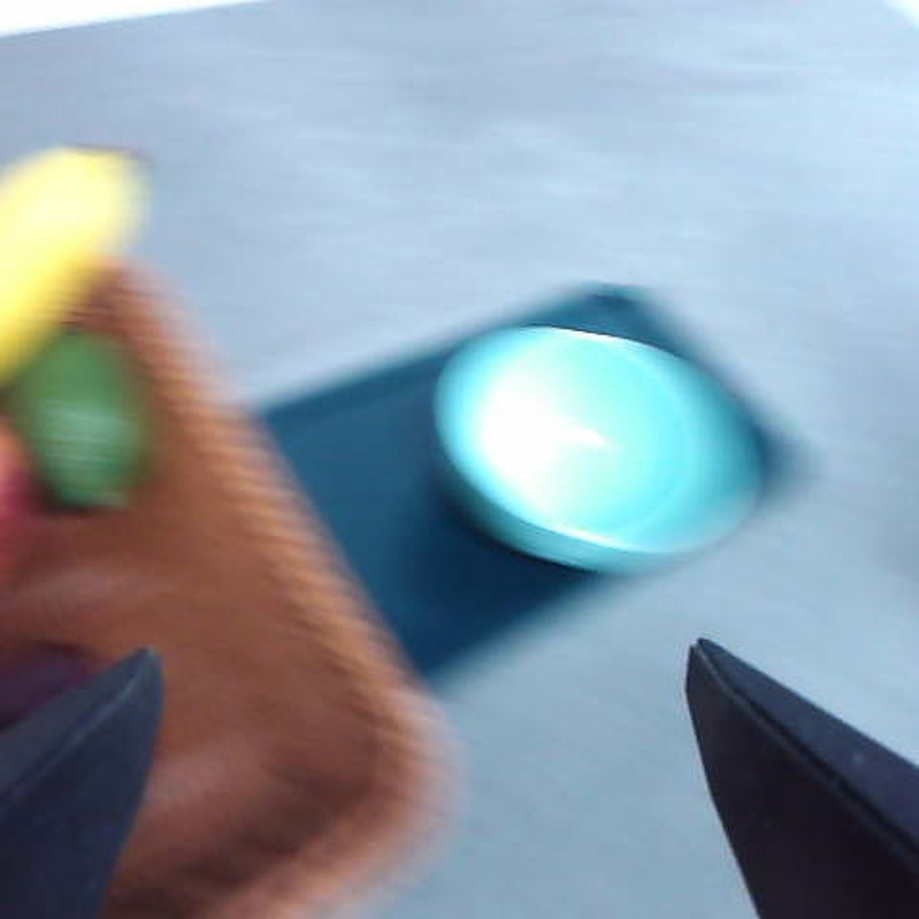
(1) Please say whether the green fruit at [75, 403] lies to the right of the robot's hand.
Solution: nope
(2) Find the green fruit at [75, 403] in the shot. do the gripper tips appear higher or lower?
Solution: lower
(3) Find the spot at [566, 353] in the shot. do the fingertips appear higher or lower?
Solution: lower
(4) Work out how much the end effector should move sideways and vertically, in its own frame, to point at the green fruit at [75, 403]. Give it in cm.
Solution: left by 13.5 cm, down by 2.4 cm
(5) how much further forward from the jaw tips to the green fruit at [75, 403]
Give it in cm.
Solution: 21.3 cm
